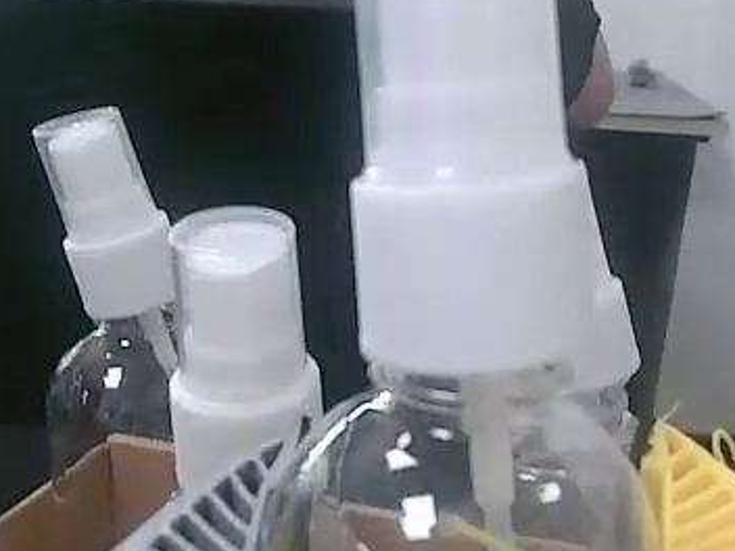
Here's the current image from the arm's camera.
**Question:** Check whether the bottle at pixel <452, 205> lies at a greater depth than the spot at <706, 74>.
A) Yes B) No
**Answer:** B

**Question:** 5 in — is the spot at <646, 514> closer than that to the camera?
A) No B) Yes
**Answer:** B

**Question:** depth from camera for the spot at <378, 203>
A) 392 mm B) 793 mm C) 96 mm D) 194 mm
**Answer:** C

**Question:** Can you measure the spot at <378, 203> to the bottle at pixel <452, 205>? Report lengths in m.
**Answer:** 0.008 m

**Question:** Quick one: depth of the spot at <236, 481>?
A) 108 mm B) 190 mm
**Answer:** A

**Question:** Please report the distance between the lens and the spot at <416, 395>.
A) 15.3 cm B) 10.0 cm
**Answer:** B

